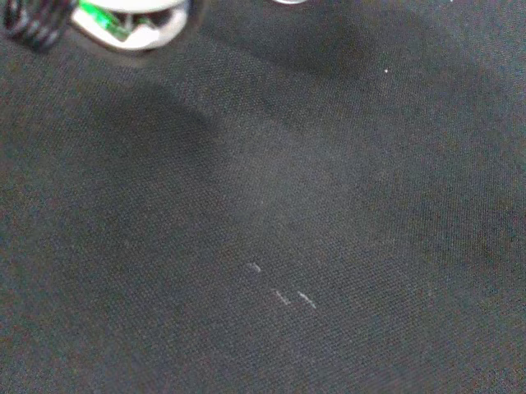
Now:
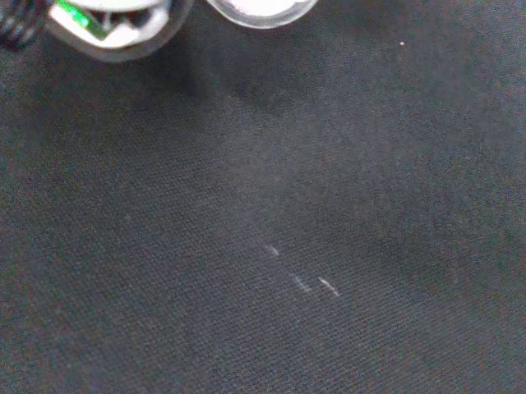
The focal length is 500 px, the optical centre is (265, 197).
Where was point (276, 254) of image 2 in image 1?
[259, 271]
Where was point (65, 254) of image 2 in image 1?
[73, 275]
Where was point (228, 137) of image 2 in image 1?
[218, 166]
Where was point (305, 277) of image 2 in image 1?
[285, 291]
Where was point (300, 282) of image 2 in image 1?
[280, 296]
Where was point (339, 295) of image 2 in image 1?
[316, 307]
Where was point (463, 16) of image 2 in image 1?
[450, 38]
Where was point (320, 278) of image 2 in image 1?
[299, 292]
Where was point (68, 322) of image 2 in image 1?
[75, 333]
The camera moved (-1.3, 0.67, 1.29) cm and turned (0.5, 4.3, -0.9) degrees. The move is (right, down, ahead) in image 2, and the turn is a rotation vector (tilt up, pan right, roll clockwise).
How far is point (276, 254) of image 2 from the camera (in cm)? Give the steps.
In image 1: (259, 271)
Lens distortion: small
With the camera's turn undone = (259, 271) rotated by (-0.5, -4.3, 0.9) degrees = (220, 275)
Shift in x = 220 - 276 = -56 px
Pixels from centre = 220 - 265 = -45 px
Depth = (focal length · move right - pixels from centre · move ahead) / shift = (500 · (-1.3) - (-45) · 1.29) / (-56) = (-650 - (-58.05)) / (-56) = -591.95 / (-56) = 10.6 cm
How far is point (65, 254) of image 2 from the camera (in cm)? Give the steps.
In image 1: (73, 275)
Lens distortion: small
With the camera's turn undone = (73, 275) rotated by (-0.5, -4.3, 0.9) degrees = (27, 279)
Shift in x = 27 - 65 = -38 px
Pixels from centre = 27 - 265 = -238 px
Depth = (focal length · move right - pixels from centre · move ahead) / shift = (500 · (-1.3) - (-238) · 1.29) / (-38) = (-650 - (-307.02)) / (-38) = -342.98 / (-38) = 9.0 cm
